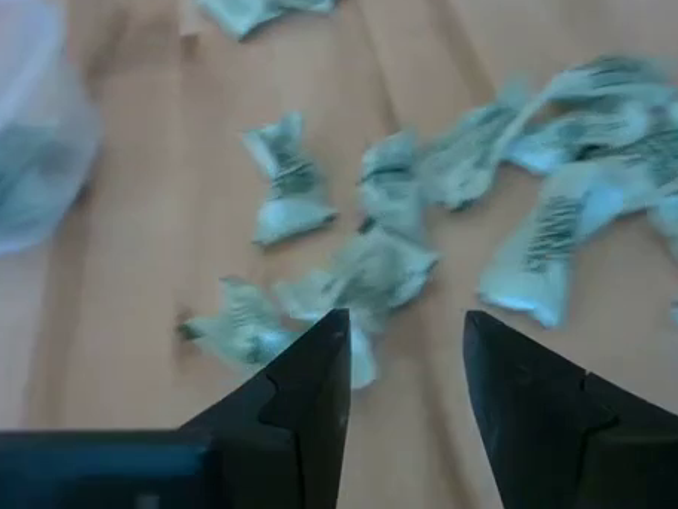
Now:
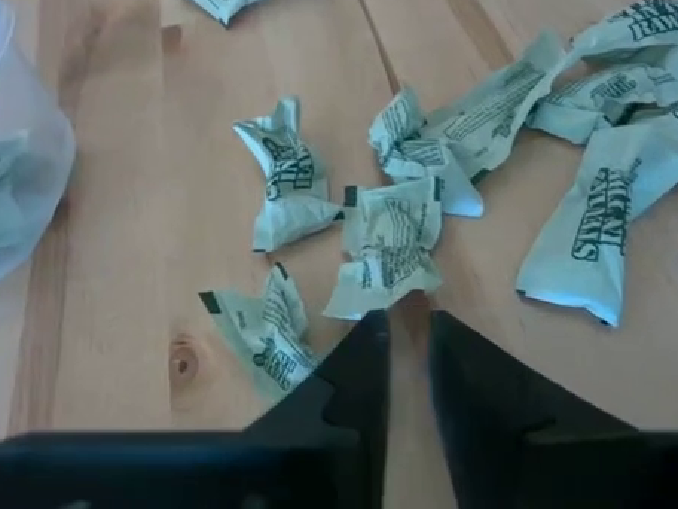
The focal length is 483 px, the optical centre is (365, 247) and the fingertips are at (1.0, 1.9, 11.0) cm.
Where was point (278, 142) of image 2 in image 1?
[283, 150]
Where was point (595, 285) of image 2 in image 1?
[541, 293]
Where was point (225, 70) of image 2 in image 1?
[238, 80]
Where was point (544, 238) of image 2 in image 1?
[503, 252]
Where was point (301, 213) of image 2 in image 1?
[298, 212]
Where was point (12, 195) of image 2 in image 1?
[39, 175]
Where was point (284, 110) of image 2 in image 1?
[290, 123]
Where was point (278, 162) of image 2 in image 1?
[282, 168]
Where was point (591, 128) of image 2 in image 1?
[553, 162]
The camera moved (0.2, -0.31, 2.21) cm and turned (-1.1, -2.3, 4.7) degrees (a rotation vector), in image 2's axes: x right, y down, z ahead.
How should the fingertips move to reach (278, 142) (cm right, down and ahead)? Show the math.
Same point in image 1: (283, 150)
Lens distortion: small
Without the rotation = (283, 150) rotated by (1.1, 2.3, -4.7) degrees = (295, 147)
Parallax in x = 295 − 278 = 17 px
Pixels from centre = 295 − 365 = -70 px
Depth = (focal length × move right − pixels from centre × move ahead) ÷ parallax = (483 × 0.2 − (-70) × 2.21) ÷ 17 = (96.6 − (-154.7)) ÷ 17 = 251.3 ÷ 17 = 14.8 cm
Right of the camera = (x − centre x) × depth ÷ focal length = (278 − 365) × 14.8 ÷ 483 = -2.7 cm
Down from the camera = (y − centre y) × depth ÷ focal length = (142 − 247) × 14.8 ÷ 483 = -3.2 cm
From the fingertips = (right, down, depth) − fingertips = (-2.7, -3.2, 14.8) − (1.0, 1.9, 11.0) = (-3.7, -5.1, 3.8) cm
If I closed now, would that point be between the fingertips? no
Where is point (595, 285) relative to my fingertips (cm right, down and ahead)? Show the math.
Same point in image 1: (541, 293)
Lens distortion: small
Without the rotation = (541, 293) rotated by (1.1, 2.3, -4.7) degrees = (566, 269)
Parallax in x = 566 − 595 = -29 px
Pixels from centre = 566 − 365 = 201 px
Depth = (focal length × move right − pixels from centre × move ahead) ÷ parallax = (483 × 0.2 − 201 × 2.21) ÷ (-29) = (96.6 − 444.21) ÷ (-29) = -347.61 ÷ (-29) = 12.0 cm
Right of the camera = (x − centre x) × depth ÷ focal length = (595 − 365) × 12.0 ÷ 483 = 5.7 cm
Down from the camera = (y − centre y) × depth ÷ focal length = (285 − 247) × 12.0 ÷ 483 = 0.9 cm
From the fingertips = (right, down, depth) − fingertips = (5.7, 0.9, 12.0) − (1.0, 1.9, 11.0) = (4.7, -1.0, 1.0) cm
If I closed now, would that point be between the fingertips? maybe
